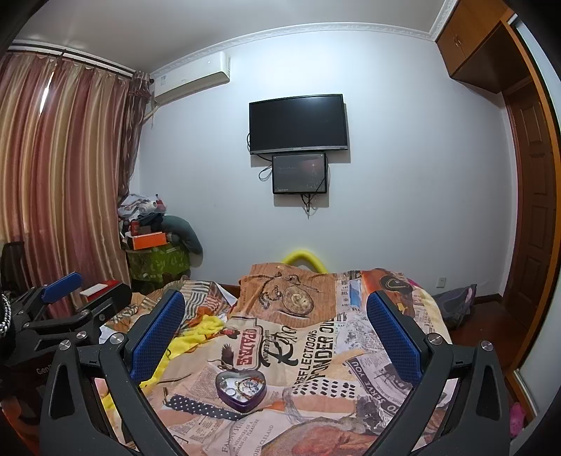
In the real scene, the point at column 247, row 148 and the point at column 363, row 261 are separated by 1.27 metres, point to point.
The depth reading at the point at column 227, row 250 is 1.85 metres.
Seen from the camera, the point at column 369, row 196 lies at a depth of 1.46 metres.
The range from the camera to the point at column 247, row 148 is 1.65 metres.
